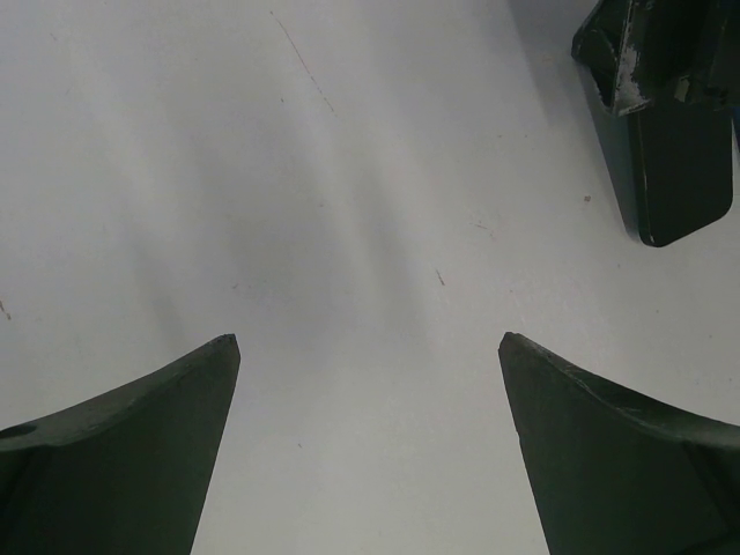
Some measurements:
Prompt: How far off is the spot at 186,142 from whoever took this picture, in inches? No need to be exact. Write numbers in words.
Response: ten inches

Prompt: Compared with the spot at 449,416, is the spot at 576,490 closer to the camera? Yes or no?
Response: yes

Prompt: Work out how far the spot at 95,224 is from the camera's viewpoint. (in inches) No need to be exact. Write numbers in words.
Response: ten inches

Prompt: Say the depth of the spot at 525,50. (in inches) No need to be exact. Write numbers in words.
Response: eleven inches

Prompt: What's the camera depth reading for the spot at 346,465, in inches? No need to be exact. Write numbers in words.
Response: eleven inches

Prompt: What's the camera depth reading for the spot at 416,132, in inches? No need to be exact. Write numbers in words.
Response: ten inches

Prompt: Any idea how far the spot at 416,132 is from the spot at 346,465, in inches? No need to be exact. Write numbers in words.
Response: eight inches

